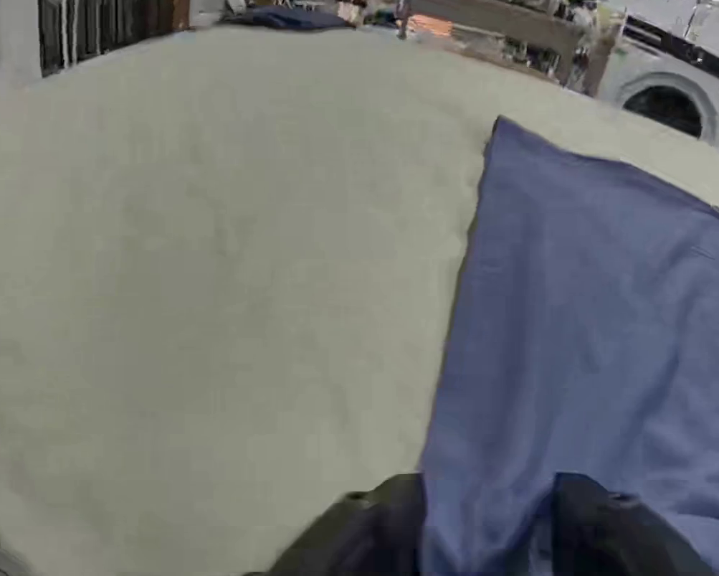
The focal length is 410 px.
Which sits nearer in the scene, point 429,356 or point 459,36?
point 429,356

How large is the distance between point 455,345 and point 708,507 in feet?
0.54

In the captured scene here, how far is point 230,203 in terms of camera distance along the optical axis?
0.30m

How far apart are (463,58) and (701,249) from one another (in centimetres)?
81.5

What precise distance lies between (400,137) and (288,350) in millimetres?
284

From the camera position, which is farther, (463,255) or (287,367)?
(463,255)

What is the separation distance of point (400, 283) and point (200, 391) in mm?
129

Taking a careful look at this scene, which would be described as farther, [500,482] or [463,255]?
[463,255]

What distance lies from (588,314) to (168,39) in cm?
95.5

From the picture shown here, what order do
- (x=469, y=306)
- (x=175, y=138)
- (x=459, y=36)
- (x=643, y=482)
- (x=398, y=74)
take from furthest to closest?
(x=459, y=36)
(x=398, y=74)
(x=175, y=138)
(x=469, y=306)
(x=643, y=482)

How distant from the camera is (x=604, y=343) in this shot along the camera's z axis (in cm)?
21.2

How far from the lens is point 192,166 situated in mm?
335

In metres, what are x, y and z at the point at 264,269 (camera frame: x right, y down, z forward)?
(-0.058, -0.011, 0.247)

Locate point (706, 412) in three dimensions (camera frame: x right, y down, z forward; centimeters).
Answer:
(20.3, 7.7, 17.5)

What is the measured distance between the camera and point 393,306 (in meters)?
0.23

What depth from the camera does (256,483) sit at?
157mm

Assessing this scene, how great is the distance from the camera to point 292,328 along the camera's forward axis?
21.6 cm

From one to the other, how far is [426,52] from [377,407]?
918mm

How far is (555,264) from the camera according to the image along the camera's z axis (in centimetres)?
26.5

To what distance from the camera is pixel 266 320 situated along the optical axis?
0.718ft

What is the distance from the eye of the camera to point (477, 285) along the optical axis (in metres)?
0.24

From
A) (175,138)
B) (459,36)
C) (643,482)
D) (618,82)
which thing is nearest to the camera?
(643,482)

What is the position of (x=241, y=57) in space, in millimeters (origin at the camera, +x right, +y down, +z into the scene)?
(-221, -380, 619)
